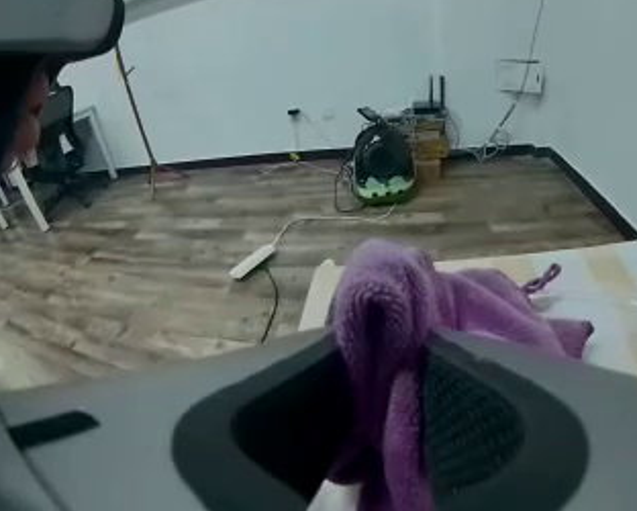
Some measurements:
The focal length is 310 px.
**Question:** From where this photo was taken, how far away is the spot at 172,164 in m? Digits only.
**Answer:** 2.6

**Question:** how far away is the spot at 184,148 from the spot at 623,107
In m, please. Digits only.
**Answer:** 3.0

**Question:** What's the depth of the spot at 258,291 in this frame in m? Digits only.
**Answer:** 1.4

**Question:** distance from camera to the spot at 272,328 in m? Digits only.
**Answer:** 1.2

**Question:** From where the camera is, is the spot at 623,107 the more distant one compared to the spot at 123,148? Reply YES or NO.
**Answer:** NO.

**Question:** Find the distance between the spot at 184,148 and the camera. In m, please. Digits only.
**Answer:** 2.5

